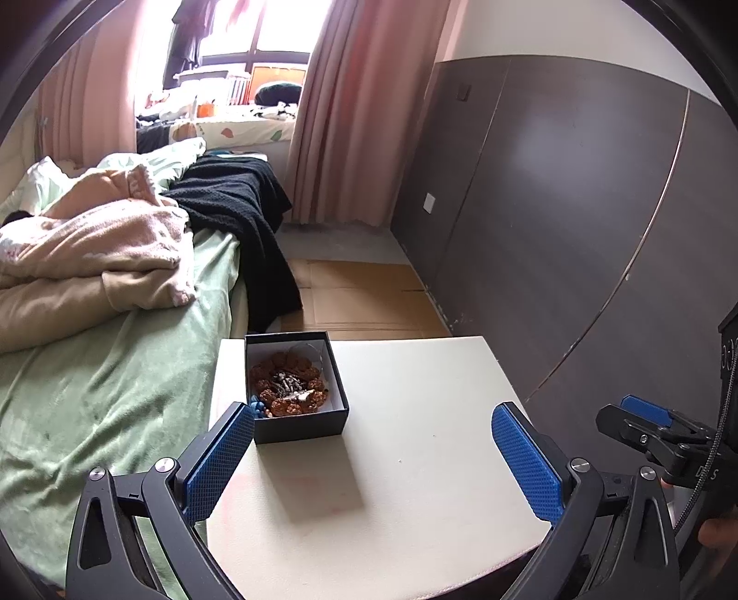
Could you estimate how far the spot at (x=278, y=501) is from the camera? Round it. 23 centimeters
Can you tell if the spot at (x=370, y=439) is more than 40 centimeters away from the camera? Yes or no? no
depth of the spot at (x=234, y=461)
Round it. 8 centimeters
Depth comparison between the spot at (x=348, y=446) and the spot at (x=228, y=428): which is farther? the spot at (x=348, y=446)
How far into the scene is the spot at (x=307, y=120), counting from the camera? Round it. 112 centimeters
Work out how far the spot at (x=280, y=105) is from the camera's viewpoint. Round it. 116 centimeters
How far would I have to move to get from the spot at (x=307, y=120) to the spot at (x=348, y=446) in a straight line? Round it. 143 centimeters
